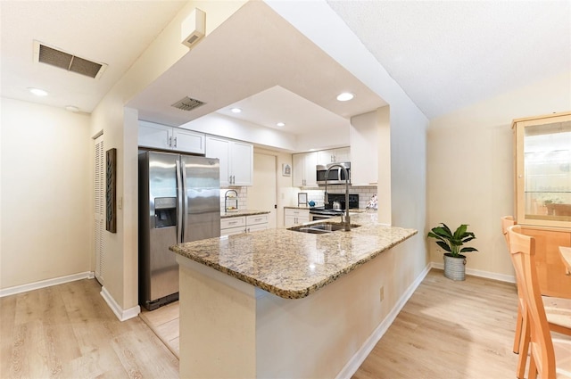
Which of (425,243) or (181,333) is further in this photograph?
(425,243)

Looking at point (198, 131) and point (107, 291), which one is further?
point (198, 131)

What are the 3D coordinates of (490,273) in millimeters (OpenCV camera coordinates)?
(2910, 1192, 3461)

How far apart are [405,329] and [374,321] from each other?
0.44 meters

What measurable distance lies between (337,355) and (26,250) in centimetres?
400

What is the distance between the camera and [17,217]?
10.0ft

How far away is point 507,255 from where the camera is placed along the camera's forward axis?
10.9 ft

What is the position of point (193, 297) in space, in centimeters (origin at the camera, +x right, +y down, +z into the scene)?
(-53, 62, 141)

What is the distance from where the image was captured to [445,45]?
2.01 metres

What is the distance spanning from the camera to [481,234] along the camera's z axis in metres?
3.53

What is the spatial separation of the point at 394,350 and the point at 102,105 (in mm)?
4080

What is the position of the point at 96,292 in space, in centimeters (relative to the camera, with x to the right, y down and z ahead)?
(-239, 130, 308)

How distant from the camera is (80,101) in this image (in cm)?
308

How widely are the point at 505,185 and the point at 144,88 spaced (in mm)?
4461

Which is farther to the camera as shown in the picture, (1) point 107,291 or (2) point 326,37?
(1) point 107,291

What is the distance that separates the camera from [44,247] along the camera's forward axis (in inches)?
128

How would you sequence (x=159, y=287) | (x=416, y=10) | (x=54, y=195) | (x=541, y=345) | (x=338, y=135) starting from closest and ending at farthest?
(x=541, y=345) → (x=416, y=10) → (x=159, y=287) → (x=54, y=195) → (x=338, y=135)

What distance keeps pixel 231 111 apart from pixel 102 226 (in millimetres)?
2331

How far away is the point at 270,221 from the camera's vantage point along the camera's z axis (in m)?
5.34

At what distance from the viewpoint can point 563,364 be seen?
1170 mm

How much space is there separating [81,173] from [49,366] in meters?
2.65

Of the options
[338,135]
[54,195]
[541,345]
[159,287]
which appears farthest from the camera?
[338,135]

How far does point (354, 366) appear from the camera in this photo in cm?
170
